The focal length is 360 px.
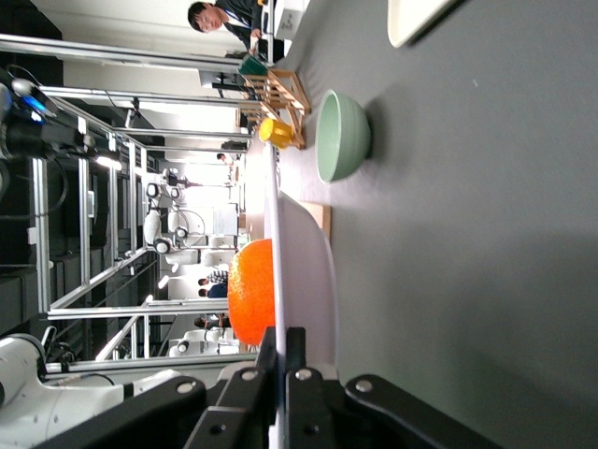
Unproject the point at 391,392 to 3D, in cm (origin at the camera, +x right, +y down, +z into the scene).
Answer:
(2.7, 5.0, 10.7)

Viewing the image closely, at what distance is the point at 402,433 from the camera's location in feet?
0.305

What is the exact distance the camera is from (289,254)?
0.573ft

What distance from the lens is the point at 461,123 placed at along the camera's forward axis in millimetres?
316

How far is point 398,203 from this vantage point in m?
0.428

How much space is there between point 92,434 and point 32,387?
2.425 feet

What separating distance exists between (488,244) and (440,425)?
219mm

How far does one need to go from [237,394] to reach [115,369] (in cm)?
144.8

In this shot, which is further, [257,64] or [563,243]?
[257,64]

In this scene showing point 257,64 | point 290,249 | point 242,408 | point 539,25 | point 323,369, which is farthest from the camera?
point 257,64

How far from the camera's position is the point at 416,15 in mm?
384

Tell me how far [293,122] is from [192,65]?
737 millimetres

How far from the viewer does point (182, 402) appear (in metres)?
0.104

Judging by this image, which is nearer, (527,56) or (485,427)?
(527,56)

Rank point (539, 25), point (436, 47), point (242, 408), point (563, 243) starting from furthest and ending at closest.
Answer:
point (436, 47) > point (539, 25) > point (563, 243) > point (242, 408)

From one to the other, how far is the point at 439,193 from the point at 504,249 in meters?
0.097

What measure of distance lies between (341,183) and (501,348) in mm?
425

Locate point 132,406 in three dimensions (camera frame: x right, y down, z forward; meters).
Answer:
(-0.048, 0.051, 0.102)

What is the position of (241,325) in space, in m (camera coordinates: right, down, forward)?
(-0.034, 0.057, 0.207)

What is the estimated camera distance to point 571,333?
0.683 ft

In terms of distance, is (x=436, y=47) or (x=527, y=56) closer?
(x=527, y=56)

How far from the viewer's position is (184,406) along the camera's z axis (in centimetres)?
10.4

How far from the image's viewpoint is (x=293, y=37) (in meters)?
1.140
